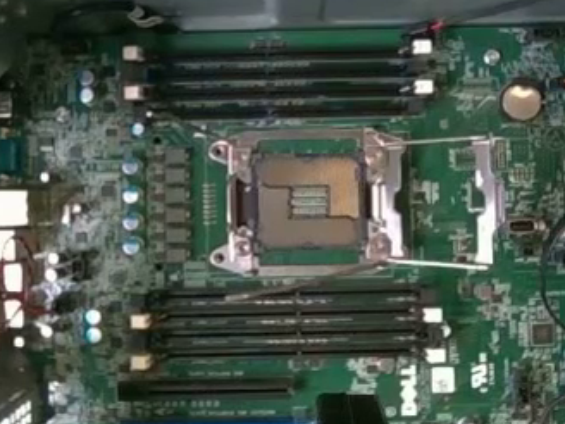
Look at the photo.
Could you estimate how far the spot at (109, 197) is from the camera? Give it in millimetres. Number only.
361

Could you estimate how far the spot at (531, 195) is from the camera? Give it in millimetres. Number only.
355

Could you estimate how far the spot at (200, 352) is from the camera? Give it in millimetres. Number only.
362

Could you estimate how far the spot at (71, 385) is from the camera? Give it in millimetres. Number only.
367

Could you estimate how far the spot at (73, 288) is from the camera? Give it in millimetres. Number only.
363

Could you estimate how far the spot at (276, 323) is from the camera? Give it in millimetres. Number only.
360

